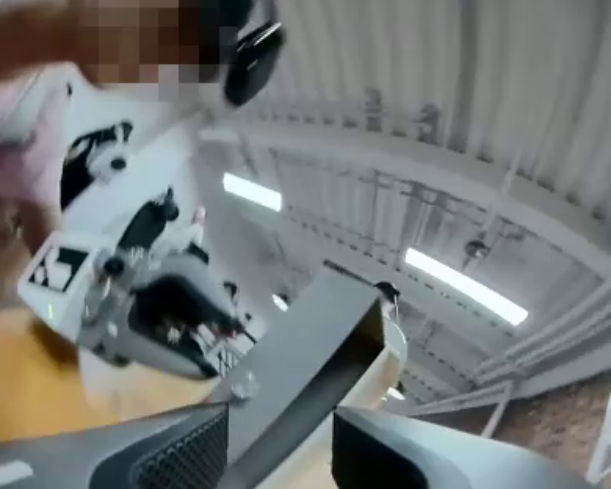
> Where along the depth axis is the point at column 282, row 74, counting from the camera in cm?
231 centimetres
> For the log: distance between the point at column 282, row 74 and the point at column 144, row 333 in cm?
286 centimetres
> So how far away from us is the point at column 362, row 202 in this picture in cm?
298 centimetres
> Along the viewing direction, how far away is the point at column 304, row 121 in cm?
264 centimetres
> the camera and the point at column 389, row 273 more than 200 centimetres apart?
Yes
